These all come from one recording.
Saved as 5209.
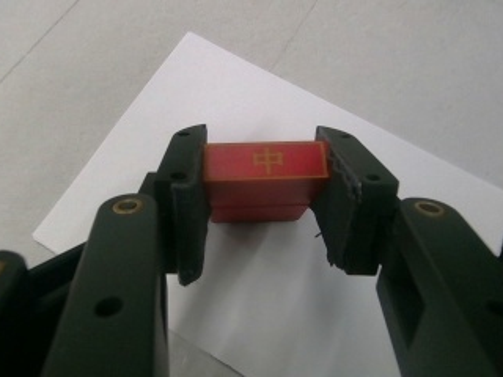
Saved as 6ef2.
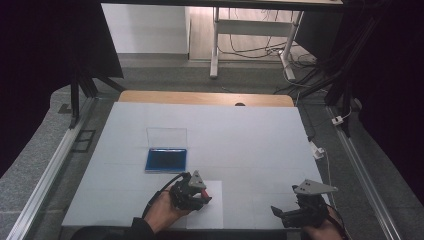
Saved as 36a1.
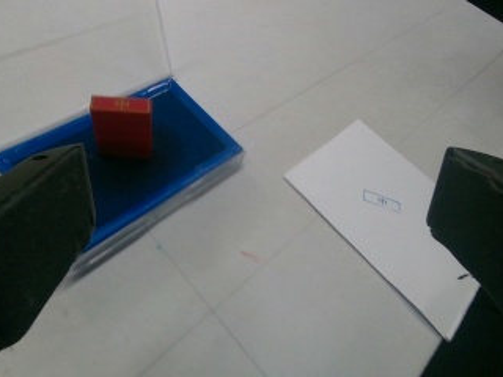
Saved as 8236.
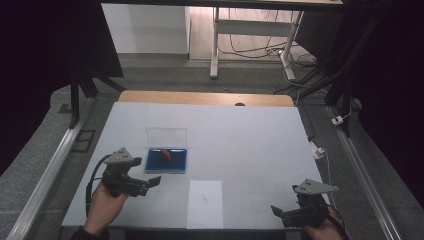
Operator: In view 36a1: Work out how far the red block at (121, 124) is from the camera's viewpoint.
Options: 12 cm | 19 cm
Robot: 19 cm
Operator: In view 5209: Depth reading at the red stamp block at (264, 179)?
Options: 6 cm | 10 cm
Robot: 10 cm
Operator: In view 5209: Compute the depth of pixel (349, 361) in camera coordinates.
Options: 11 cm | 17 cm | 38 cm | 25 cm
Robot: 11 cm
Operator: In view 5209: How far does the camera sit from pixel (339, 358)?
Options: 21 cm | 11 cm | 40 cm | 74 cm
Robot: 11 cm
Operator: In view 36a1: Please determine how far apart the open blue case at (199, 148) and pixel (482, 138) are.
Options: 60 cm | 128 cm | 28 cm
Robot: 28 cm
